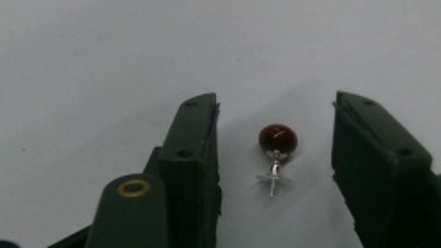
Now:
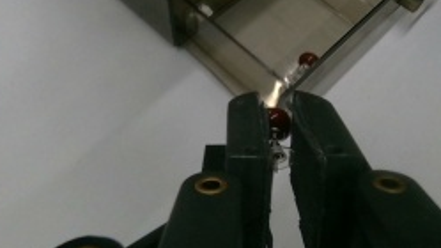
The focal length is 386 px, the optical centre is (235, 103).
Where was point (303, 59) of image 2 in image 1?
out of view
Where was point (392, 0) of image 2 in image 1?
out of view
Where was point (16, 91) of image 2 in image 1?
out of view
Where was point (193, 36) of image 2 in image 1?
out of view
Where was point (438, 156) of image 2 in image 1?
out of view
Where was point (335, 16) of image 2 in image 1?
out of view
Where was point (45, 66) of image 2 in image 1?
out of view
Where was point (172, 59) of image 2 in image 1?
out of view
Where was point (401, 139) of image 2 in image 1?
out of view
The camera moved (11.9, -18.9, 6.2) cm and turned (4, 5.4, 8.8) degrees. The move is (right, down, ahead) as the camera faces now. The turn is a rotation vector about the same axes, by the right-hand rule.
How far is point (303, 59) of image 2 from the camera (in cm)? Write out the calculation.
In image 1: out of view, so can't triangulate
Depth by eye ~ 18.4 cm
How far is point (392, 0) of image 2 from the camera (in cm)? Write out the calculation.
In image 1: out of view, so can't triangulate
Depth by eye ~ 18.9 cm
